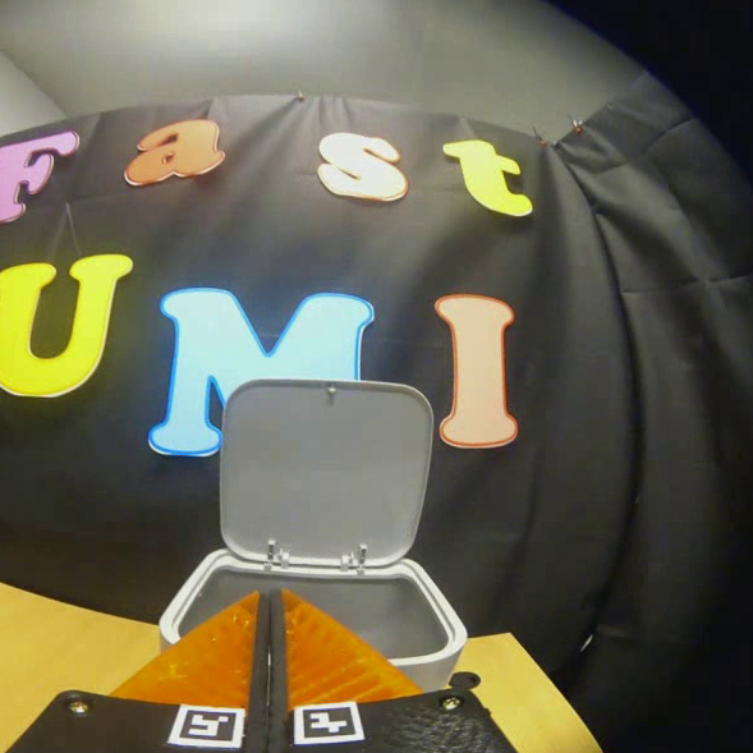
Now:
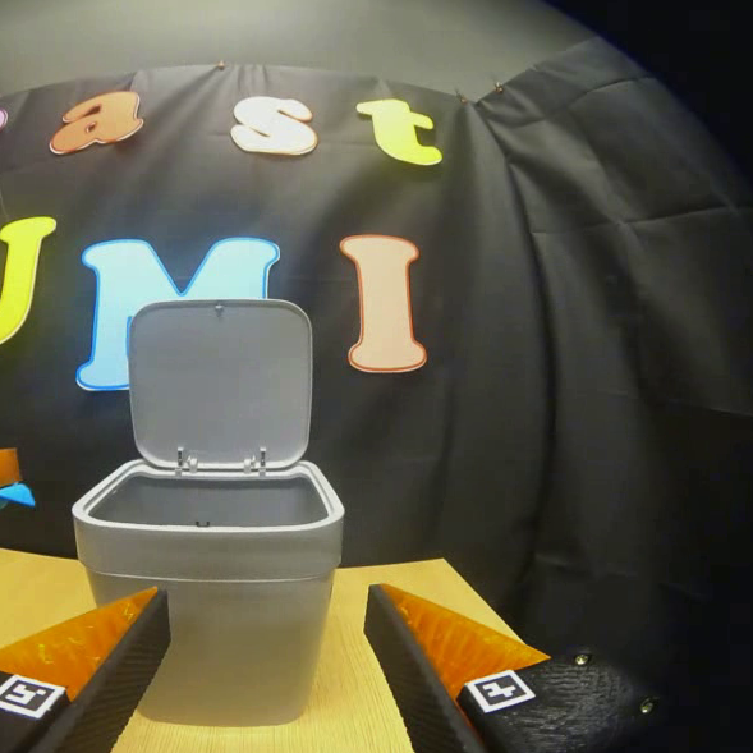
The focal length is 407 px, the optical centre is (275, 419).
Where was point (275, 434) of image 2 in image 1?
[378, 530]
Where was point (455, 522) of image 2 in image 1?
[527, 597]
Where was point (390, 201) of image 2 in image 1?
[483, 256]
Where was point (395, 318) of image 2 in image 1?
[489, 389]
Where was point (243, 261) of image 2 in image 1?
[335, 321]
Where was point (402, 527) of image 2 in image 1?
[475, 603]
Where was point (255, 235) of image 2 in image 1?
[347, 291]
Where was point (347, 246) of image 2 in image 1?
[442, 307]
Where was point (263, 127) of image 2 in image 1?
[351, 167]
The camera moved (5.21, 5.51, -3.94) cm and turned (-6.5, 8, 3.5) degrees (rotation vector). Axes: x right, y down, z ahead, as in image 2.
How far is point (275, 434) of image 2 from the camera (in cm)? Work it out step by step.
In image 1: (378, 530)
Lens distortion: too large to triangulate
Estimated depth ≈ 43.5 cm
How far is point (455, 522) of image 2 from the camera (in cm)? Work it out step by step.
In image 1: (527, 597)
Lens distortion: too large to triangulate
Estimated depth ≈ 75.0 cm
